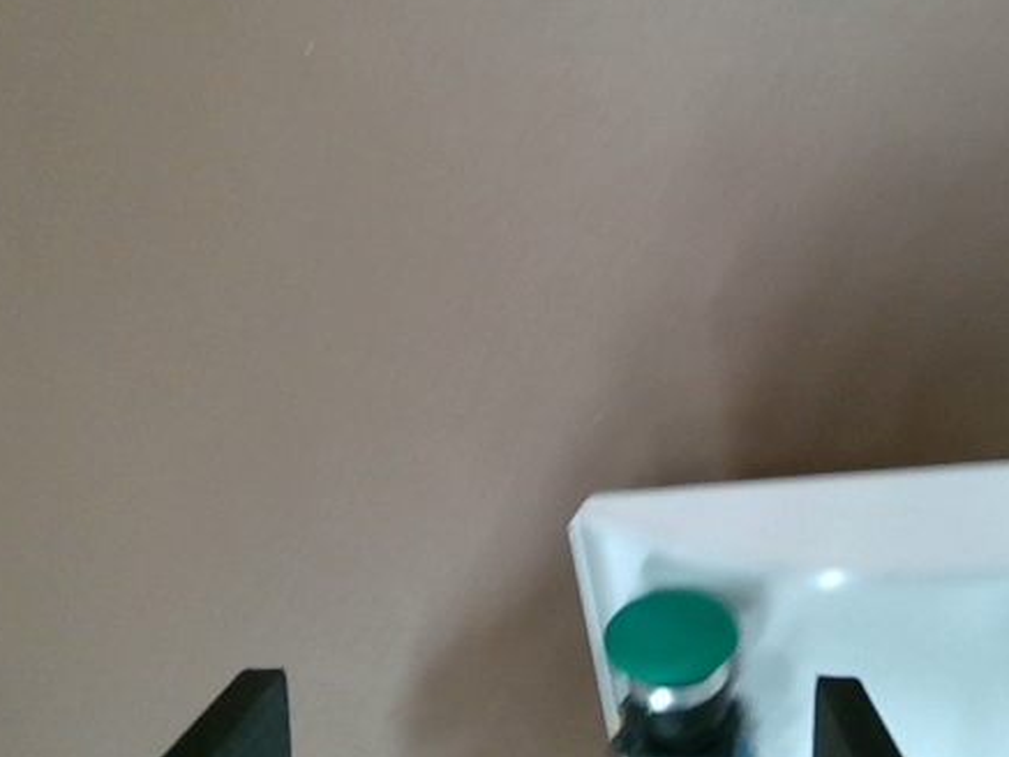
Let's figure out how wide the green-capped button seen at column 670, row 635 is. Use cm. 3.6
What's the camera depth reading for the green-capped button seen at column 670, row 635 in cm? 24.8
